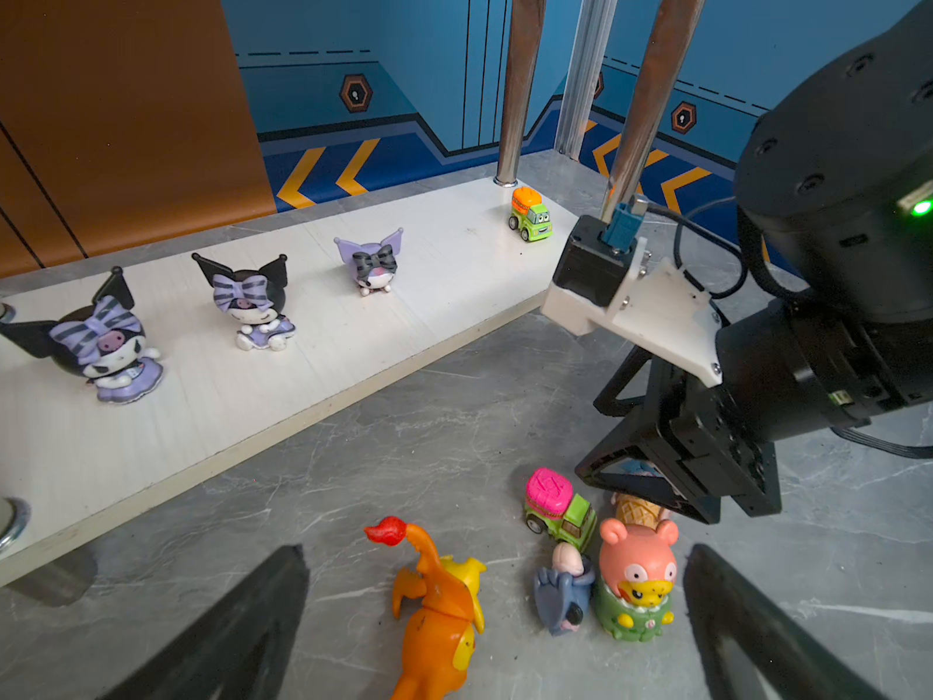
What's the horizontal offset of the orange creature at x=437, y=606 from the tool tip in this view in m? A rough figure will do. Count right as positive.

-0.03

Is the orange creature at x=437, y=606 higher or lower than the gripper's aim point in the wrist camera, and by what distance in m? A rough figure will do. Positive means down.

0.12

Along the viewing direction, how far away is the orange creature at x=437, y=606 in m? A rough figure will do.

0.20

